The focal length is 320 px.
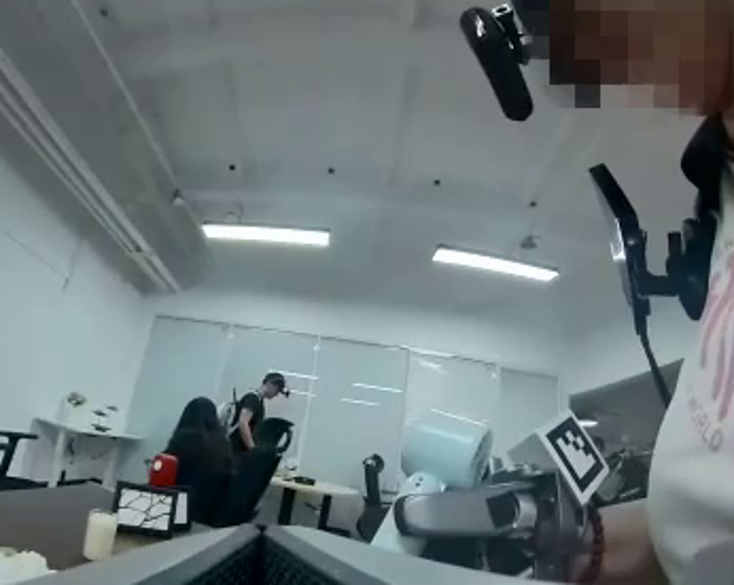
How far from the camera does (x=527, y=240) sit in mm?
2777

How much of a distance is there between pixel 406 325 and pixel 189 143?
10.523 ft

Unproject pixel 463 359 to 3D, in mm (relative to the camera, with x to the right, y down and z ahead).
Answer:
(1190, 770, 3948)

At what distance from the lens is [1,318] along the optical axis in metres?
1.43

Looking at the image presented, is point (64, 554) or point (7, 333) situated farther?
point (7, 333)

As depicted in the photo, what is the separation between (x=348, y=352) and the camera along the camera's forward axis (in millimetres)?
3744

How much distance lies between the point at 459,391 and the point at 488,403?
39.4 cm

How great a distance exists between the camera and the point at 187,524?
1.863 feet

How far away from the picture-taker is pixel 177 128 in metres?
2.80

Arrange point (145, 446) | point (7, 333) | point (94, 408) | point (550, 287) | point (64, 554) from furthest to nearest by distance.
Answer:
point (550, 287) → point (145, 446) → point (94, 408) → point (7, 333) → point (64, 554)

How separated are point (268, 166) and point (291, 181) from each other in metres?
0.31

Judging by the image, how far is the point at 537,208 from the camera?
366.5 centimetres

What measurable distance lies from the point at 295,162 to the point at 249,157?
49.1 centimetres

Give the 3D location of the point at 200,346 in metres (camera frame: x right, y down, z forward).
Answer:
(-1.986, 0.602, 3.449)

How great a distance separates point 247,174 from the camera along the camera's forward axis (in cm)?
340.1

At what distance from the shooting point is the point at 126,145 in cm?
252.8

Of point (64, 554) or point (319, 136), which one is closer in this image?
point (64, 554)

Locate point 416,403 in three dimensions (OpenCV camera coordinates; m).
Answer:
(0.604, 1.224, 3.560)

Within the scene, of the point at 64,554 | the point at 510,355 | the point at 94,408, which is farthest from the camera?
the point at 510,355

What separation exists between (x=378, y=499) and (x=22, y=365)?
3442 mm

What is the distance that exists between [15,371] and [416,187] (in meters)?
4.26

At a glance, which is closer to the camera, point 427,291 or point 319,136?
point 319,136

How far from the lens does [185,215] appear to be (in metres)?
3.50
